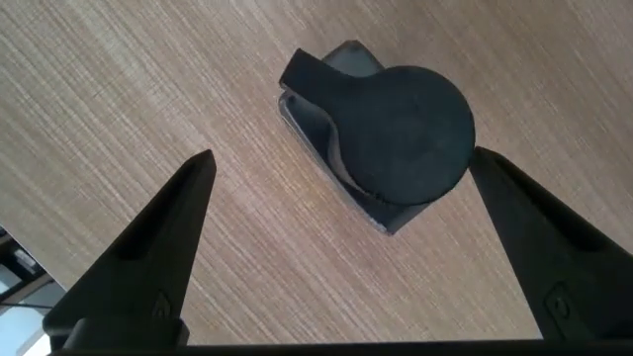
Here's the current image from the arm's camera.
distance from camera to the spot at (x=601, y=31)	19.3 centimetres.
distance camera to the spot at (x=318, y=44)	18.3 centimetres.
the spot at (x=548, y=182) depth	19.6 centimetres.
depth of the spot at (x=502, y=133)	19.2 centimetres.
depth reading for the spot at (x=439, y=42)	18.6 centimetres.
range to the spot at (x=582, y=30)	19.3 centimetres.
